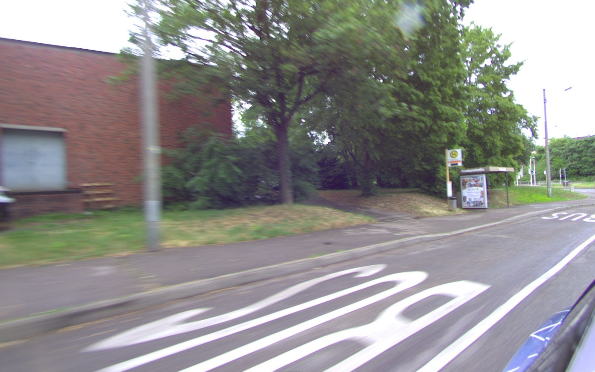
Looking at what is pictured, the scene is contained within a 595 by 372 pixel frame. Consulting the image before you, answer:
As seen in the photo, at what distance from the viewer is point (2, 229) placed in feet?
27.6

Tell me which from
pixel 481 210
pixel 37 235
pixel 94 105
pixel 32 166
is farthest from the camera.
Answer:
pixel 481 210

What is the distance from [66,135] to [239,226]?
7.86m

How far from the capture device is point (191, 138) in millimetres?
14134

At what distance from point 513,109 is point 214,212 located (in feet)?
79.0

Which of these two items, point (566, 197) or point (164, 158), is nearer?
point (164, 158)

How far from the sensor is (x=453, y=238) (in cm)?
908

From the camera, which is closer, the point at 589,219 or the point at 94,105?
the point at 94,105

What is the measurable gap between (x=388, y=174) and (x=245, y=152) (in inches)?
840

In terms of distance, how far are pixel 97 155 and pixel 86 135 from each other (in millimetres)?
837

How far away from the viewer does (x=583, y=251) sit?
695 centimetres

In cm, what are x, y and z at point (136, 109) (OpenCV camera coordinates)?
(-670, -299, 1316)

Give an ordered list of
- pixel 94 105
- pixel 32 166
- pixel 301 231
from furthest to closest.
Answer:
pixel 94 105 → pixel 32 166 → pixel 301 231

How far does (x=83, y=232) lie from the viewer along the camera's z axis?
7408mm

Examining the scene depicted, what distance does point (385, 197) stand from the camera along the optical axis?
18.8m

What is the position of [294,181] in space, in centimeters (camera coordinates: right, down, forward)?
(7, -5, 1465)

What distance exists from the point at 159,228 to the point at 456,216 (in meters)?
12.7

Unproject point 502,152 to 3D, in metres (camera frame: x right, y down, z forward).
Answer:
(16.06, -2.18, 23.68)

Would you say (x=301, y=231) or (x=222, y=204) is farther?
(x=222, y=204)

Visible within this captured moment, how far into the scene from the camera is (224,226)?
9107 mm

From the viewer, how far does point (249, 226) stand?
9370 mm

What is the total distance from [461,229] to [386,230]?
2846 millimetres

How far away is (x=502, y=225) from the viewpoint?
471 inches
